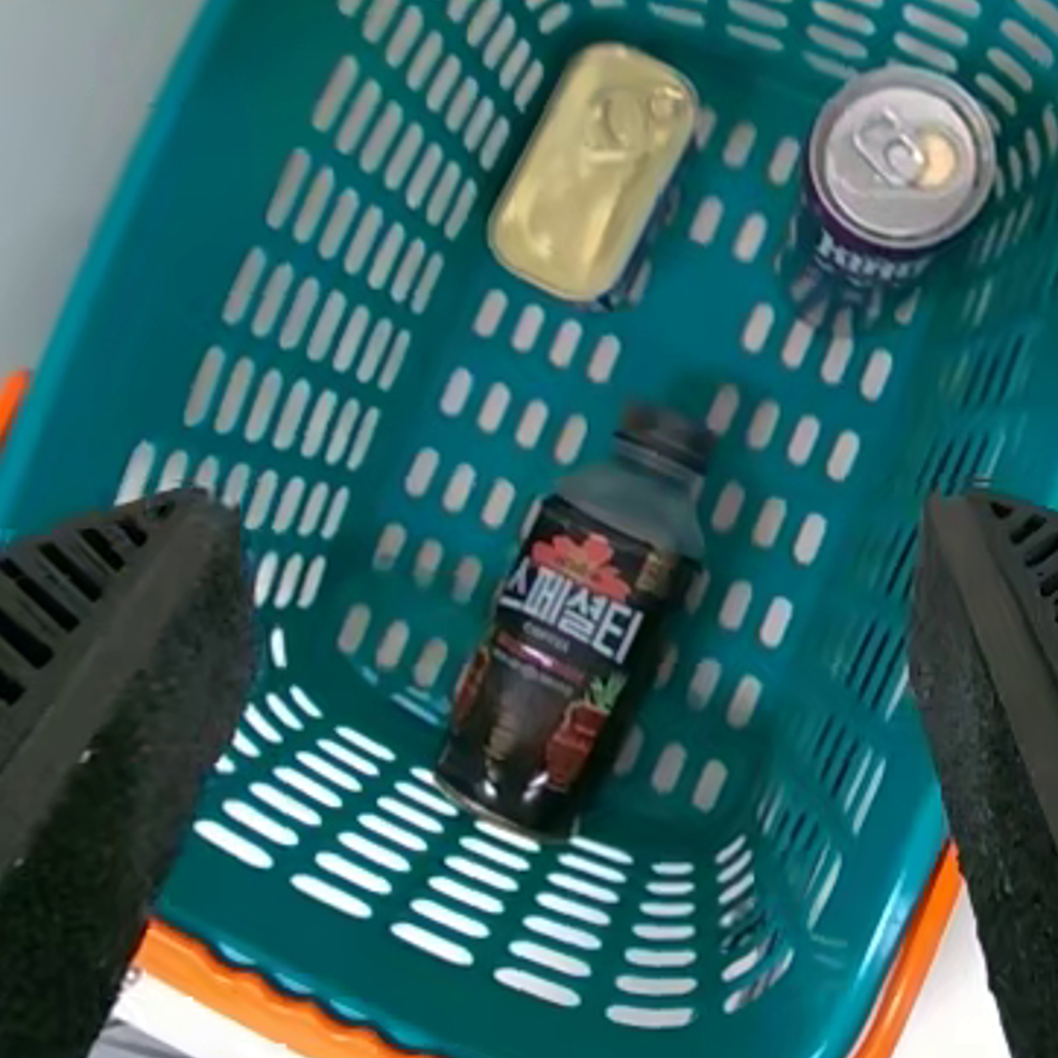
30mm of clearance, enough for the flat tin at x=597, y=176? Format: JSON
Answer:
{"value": false}
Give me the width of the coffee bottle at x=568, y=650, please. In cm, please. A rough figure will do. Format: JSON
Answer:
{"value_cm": 6}
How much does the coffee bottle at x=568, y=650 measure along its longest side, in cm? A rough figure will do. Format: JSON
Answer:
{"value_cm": 16}
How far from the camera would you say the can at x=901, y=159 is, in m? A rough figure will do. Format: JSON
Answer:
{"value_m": 0.34}
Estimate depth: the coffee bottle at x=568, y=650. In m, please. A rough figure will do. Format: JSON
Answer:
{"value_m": 0.41}
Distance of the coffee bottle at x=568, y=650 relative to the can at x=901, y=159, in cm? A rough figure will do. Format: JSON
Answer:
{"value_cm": 20}
